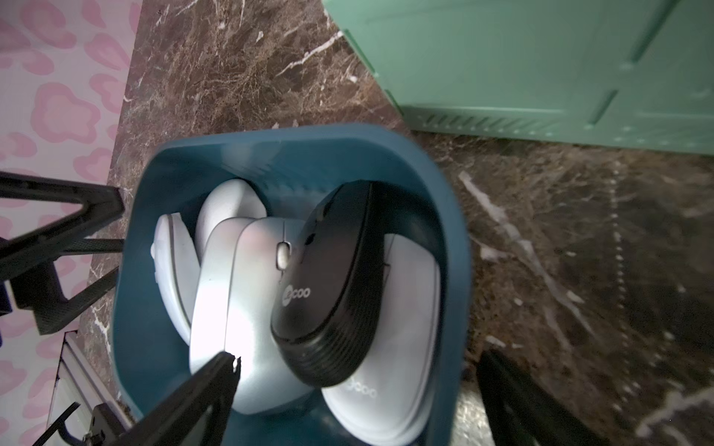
The gripper needs to line up with the mint-green slotted plastic file organiser @ 596,71; what side-to-side move does that take?
[A] right by 6.9 centimeters [B] left by 6.9 centimeters
Answer: A
Calculate the tool-frame translation, excluding approach, that aligns the gripper with the white mouse @ 378,414. I need it in cm.
Answer: right by 0.8 centimeters and down by 1.4 centimeters
After going 3.4 centimeters forward, am I still short of the mint-green slotted plastic file organiser @ 596,71?
[A] Yes [B] No
Answer: B
